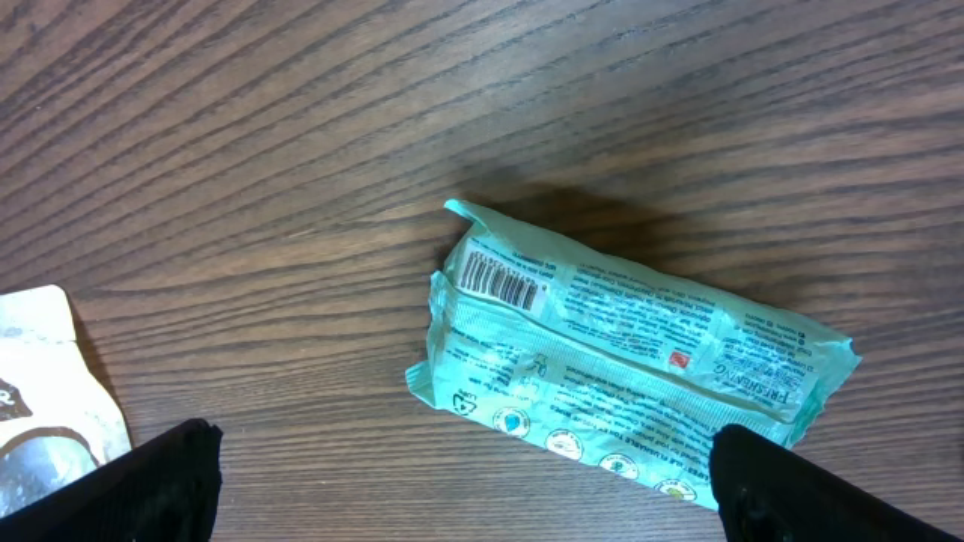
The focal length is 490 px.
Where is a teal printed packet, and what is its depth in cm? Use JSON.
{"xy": [600, 356], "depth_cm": 14.5}
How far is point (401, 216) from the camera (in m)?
0.178
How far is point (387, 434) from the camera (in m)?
0.215
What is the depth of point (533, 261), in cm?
14.4
